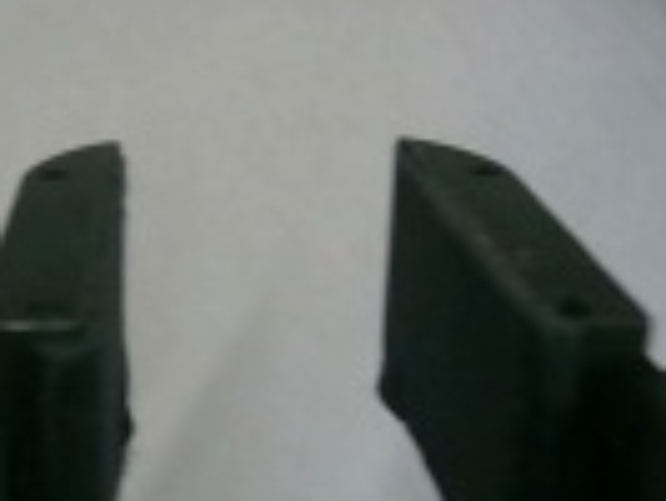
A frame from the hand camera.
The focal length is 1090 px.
Distance, the spot at <443, 17> to the spot at <463, 413>? (in mm)
137 millimetres.
How far is the spot at <368, 62> located from the spot at <653, 268>? (in mm)
61 millimetres.
Give me the depth of the spot at <568, 298>. (in mm)
79 millimetres.
what's the real distance the spot at <568, 298> to the spot at <623, 112>
(in mm)
144 millimetres.
Looking at this photo, is the spot at <463, 413> farther from the camera than the spot at <653, 268>? Yes or no?
No.
